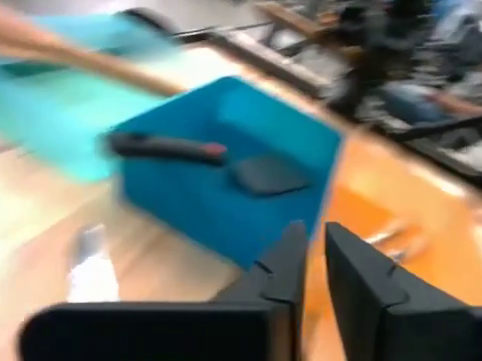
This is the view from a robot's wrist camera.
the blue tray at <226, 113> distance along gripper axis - 38.9 cm
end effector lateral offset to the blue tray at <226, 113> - left 9.6 cm
